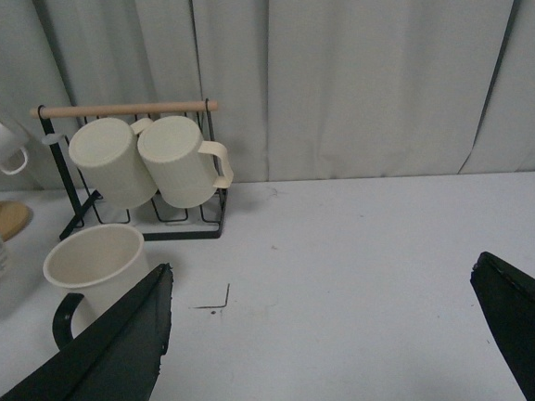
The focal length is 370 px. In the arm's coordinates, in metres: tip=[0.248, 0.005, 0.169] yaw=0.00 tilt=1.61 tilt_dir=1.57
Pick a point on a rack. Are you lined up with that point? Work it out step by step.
Rack: pixel (199, 110)
Spot straight below the gripper: below the image
Gap right in the image: about -0.114 m
Gap up in the image: about 0.393 m
Image right, in the arm's axes = (cos(yaw), sin(yaw)) = (cos(0.00), sin(0.00)) = (1.000, 0.000)
Image up, in the arm's axes = (-sin(yaw), cos(yaw)) = (0.000, 1.000)
Move = gap right * image right + gap up * image up = -0.114 * (1.000, 0.000) + 0.393 * (0.000, 1.000) = (-0.114, 0.393) m
Goal = tip + move = (0.248, 0.005) + (-0.114, 0.393) = (0.134, 0.398) m
Length of the move = sqrt((-0.114)^2 + 0.393^2) = 0.409 m
Lined up (within 0.02 m)? 0.409 >= 0.02, so no
